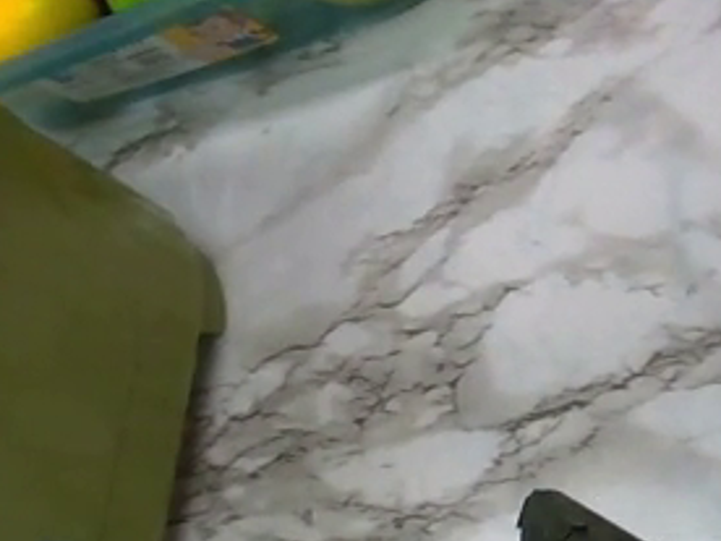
Tell me how far into the scene the point at (536, 422) sits, measured from the camera. In mm, please.
about 358 mm
Which of these two is further from the camera: the olive tub, the point at (288, 40)? Don't guess: give "NOT_FOUND" if it isn't shown.
the point at (288, 40)
I want to know how far the point at (434, 87) is from the point at (408, 280). In mm, please.
about 82 mm
